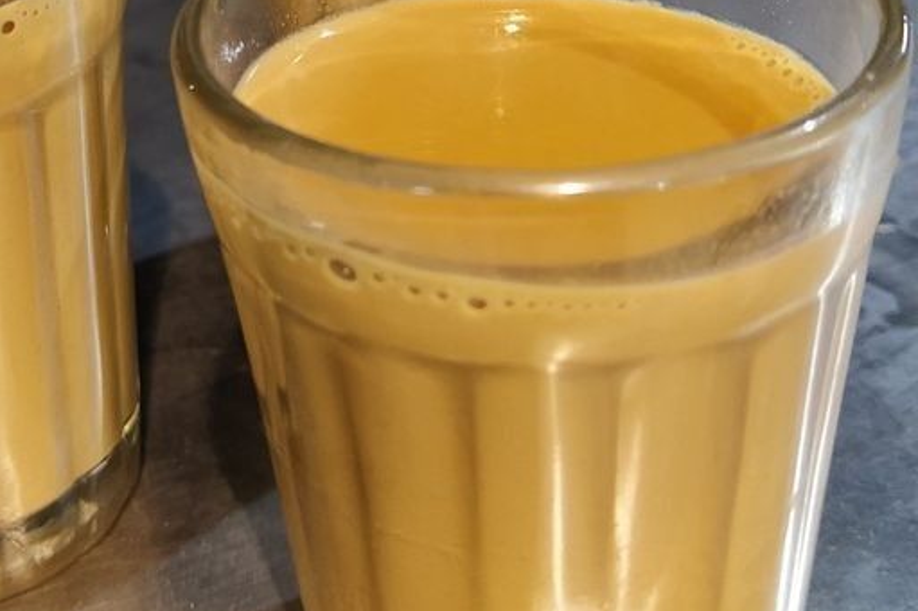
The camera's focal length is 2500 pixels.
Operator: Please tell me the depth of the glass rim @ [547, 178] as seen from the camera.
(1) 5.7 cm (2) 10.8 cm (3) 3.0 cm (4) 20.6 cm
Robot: 4
